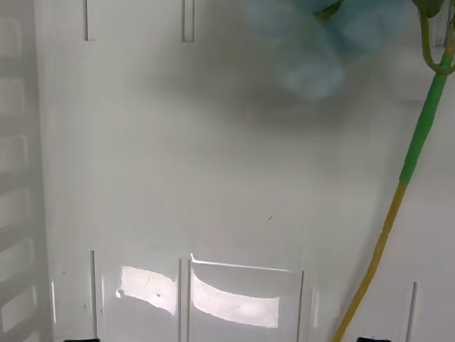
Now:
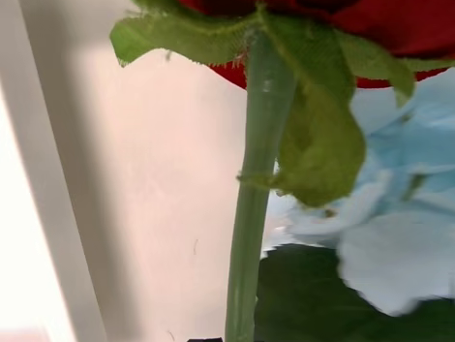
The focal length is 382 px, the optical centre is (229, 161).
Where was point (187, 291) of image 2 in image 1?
out of view
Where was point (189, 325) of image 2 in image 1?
out of view
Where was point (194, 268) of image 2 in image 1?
out of view
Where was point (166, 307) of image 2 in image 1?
out of view
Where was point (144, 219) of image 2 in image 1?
out of view
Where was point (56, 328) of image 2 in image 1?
out of view
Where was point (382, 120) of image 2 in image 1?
out of view
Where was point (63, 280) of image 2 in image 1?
out of view
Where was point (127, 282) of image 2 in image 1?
out of view
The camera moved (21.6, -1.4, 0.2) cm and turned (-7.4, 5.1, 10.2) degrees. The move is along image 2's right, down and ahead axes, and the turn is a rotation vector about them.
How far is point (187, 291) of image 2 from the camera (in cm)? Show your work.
In image 1: out of view, so can't triangulate
Estimated depth ≈ 20.1 cm
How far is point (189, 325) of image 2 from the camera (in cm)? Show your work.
In image 1: out of view, so can't triangulate
Estimated depth ≈ 20.8 cm
